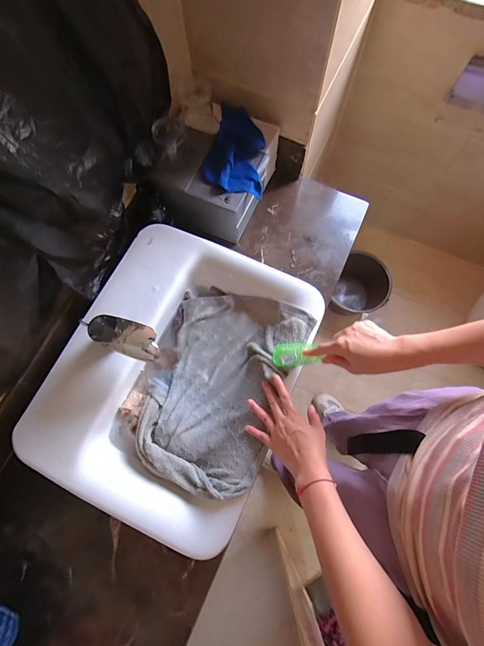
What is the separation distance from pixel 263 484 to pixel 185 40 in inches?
54.18

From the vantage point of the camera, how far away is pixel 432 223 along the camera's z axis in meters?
1.304

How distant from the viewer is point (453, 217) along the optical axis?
1.235m

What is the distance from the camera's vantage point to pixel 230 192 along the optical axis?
26.26 inches

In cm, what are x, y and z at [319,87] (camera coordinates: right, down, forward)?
(15.6, -47.2, 62.3)

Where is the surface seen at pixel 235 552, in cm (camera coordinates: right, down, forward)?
(-2.4, 85.4, 116.0)

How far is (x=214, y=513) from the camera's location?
1.812ft

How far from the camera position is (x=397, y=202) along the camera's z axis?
1311mm

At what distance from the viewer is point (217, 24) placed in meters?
0.586

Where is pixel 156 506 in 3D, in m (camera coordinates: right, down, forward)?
(-0.153, 0.326, 0.553)

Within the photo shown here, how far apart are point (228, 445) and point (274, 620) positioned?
0.498 meters

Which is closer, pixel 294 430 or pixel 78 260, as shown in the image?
pixel 294 430

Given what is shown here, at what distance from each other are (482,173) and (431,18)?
502 millimetres

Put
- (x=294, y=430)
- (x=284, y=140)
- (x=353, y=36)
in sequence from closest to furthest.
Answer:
(x=294, y=430)
(x=284, y=140)
(x=353, y=36)

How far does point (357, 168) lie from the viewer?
1.280 metres

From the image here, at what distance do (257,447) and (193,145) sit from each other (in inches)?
24.61

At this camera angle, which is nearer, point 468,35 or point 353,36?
point 468,35

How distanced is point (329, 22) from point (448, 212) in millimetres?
977

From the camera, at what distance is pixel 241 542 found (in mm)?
1202

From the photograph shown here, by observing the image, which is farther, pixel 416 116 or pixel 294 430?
pixel 416 116

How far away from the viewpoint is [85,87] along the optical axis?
44.6 centimetres

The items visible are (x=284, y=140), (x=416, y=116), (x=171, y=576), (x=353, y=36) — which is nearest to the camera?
(x=171, y=576)

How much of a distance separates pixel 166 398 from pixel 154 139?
51.9 centimetres
